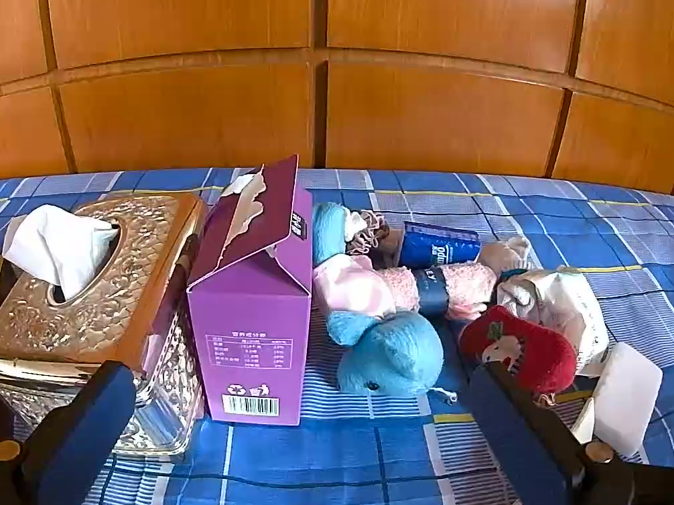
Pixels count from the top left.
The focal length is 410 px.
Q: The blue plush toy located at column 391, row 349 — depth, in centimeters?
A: Looks like 23.8 cm.
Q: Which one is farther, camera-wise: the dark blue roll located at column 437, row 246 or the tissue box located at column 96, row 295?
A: The dark blue roll.
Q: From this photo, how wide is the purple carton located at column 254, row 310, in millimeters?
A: It measures about 59 mm.
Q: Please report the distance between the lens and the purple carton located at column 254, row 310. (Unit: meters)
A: That's 0.197 m.
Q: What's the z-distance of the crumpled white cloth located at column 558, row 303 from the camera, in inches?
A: It's roughly 11.1 in from the lens.
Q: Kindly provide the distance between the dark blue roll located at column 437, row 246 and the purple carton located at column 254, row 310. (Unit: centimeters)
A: They're about 21.0 cm apart.
